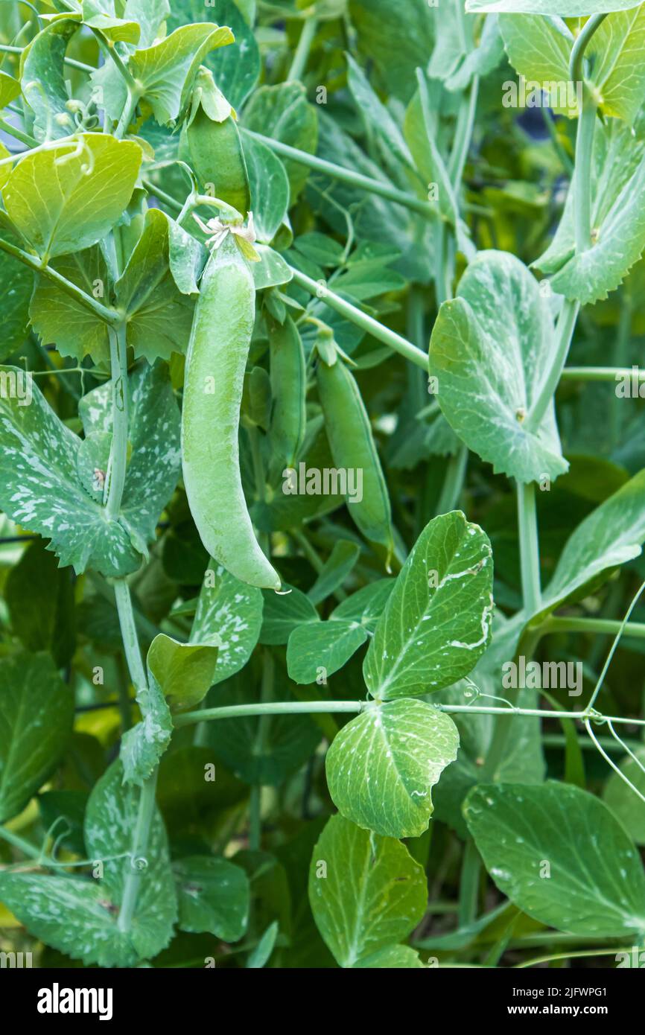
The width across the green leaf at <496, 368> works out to 3.1 centimetres.
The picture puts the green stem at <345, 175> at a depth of 40.0 centimetres.
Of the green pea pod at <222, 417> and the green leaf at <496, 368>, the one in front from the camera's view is the green pea pod.
